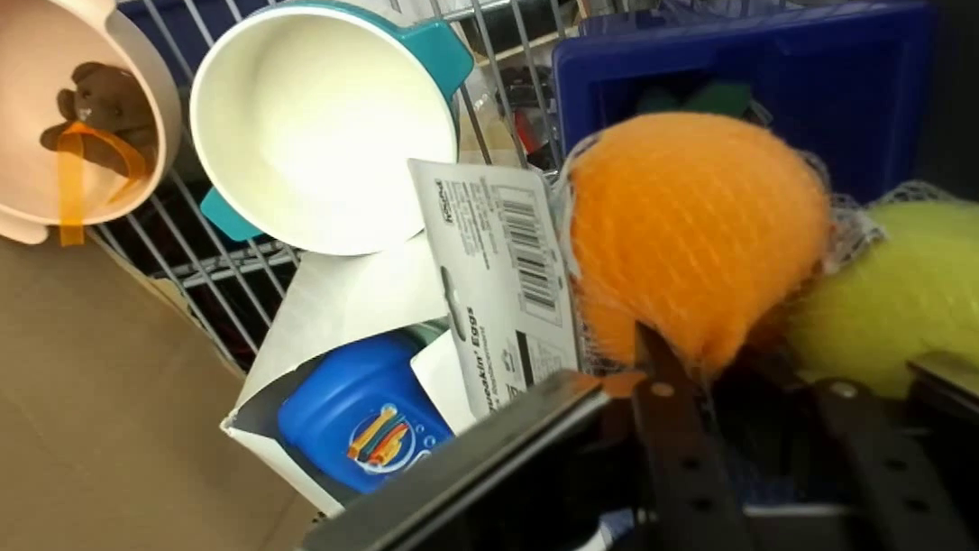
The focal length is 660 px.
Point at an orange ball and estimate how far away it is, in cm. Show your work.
Location: (699, 233)
Endpoints: (572, 246), (826, 243)
Apparent size = sqrt((826 - 572)^2 + (246 - 243)^2) = 254 px
Physical size: about 5.7 cm
Depth = focal length * physical size / apparent size = 660 * 5.7 / 254 = 14.8 cm
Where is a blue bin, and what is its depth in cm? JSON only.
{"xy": [831, 61], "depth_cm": 23.9}
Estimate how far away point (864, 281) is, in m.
0.144
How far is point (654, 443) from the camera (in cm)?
10.2
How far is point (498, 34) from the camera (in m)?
0.355
